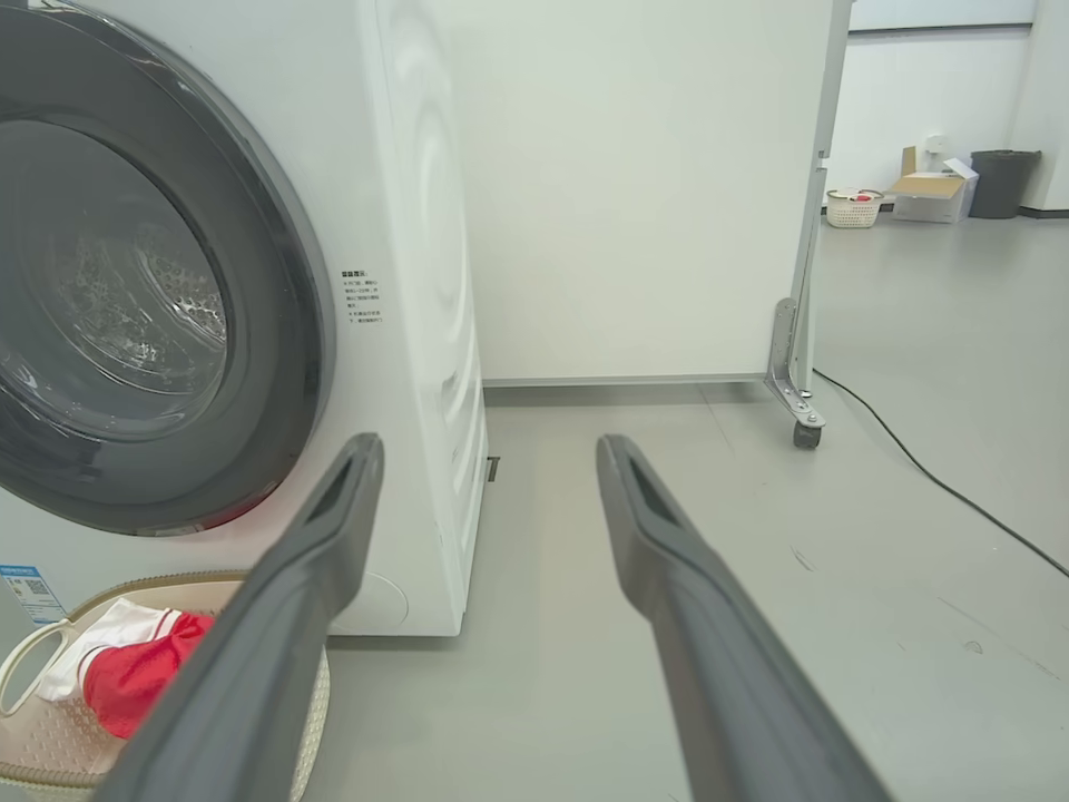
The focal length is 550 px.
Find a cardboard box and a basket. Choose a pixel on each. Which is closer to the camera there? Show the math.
Cardboard box: pixel (931, 196), depth: about 244.7 cm
Basket: pixel (40, 744), depth: about 50.7 cm
Depths: 50.7 < 244.7
Answer: basket
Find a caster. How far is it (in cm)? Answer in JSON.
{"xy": [807, 432], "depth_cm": 95.8}
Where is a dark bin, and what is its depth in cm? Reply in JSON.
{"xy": [1000, 165], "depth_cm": 235.0}
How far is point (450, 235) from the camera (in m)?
0.670
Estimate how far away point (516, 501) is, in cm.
91.8
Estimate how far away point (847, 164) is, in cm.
264.4
